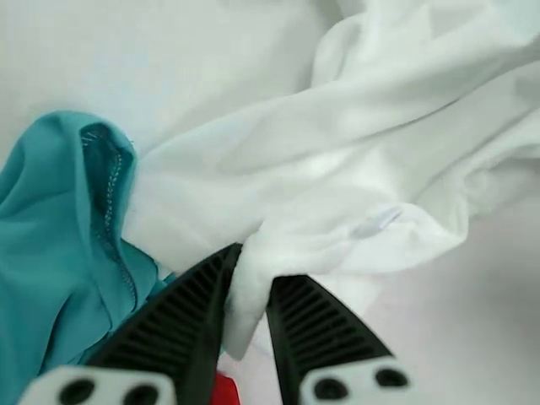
<question>Length of the straight line joining point (223, 126) and the white shirt seen at (354, 186) (cm)? Roughly is fine.</question>
<answer>Somewhere around 6 centimeters.</answer>
<question>Which one is closer to the lens, the white shirt seen at (354, 186) or point (345, 319), in this image?</question>
<answer>Point (345, 319).</answer>
<question>Checking: how far is point (290, 19) from point (499, 18) (cm)? Roughly is fine.</question>
<answer>The distance is about 8 centimeters.</answer>
<question>In three-dimensional space, how far apart are point (345, 319) and point (246, 180) (cm)? Roughly is fine.</question>
<answer>That's roughly 8 centimeters.</answer>
<question>Work out how far point (290, 19) is from the camera's viewpoint. Give it in cm. Roughly is fine.</question>
<answer>15 centimeters, roughly.</answer>
